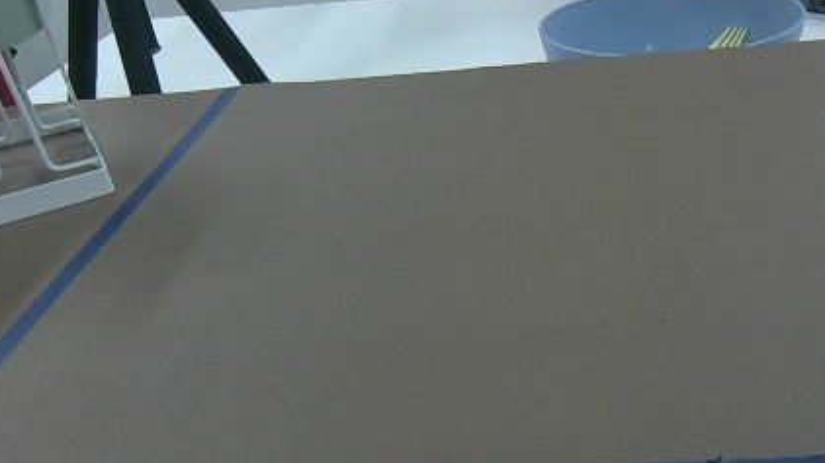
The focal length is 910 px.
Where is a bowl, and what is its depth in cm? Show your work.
Position in the image: (661, 18)
Endpoints: (539, 29), (800, 7)
Span in the image = √((800 - 539)² + (29 - 7)²) = 262 px
Physical span ≈ 19.6 cm
Depth = focal length · physical span / span in the image = 910 · 19.6 / 262 = 68.1 cm
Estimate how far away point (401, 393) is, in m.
0.31
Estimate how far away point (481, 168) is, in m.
0.47
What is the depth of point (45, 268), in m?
0.42
